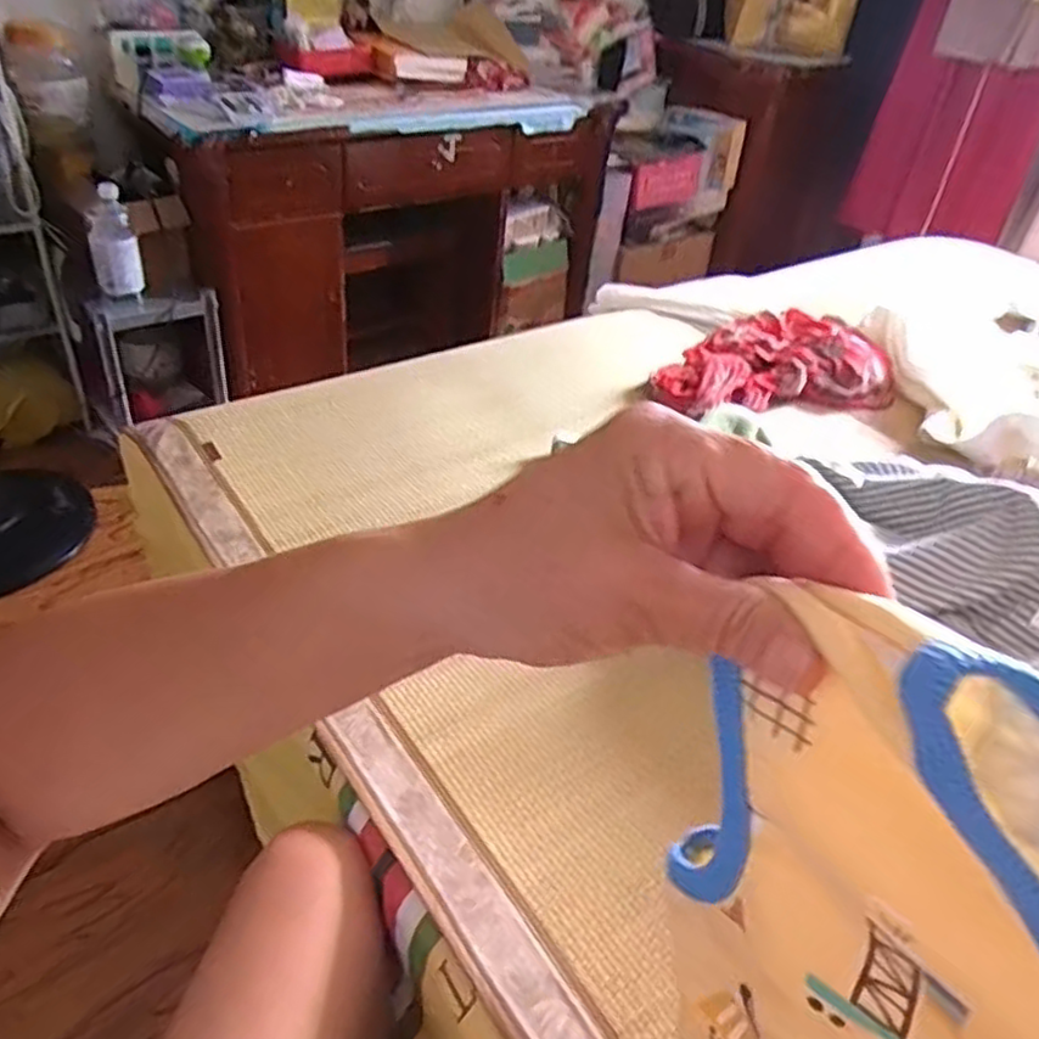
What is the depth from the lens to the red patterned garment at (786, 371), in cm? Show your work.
Edges: (647, 380), (891, 366)
Actual size across the view ≈ 35.4 cm
Size in the image = √((891 - 647)² + (380 - 366)²) = 244 px
Focal length ≈ 800 px
Depth = focal length · actual size / size in the image = 800 · 35.4 / 244 = 116.1 cm
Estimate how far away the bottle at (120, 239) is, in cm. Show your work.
Edges: (103, 182), (123, 297)
Actual size across the view ≈ 21.3 cm
Size in the image = √((123 - 103)² + (297 - 182)²) = 117 px
Depth = focal length · actual size / size in the image = 800 · 21.3 / 117 = 145.6 cm
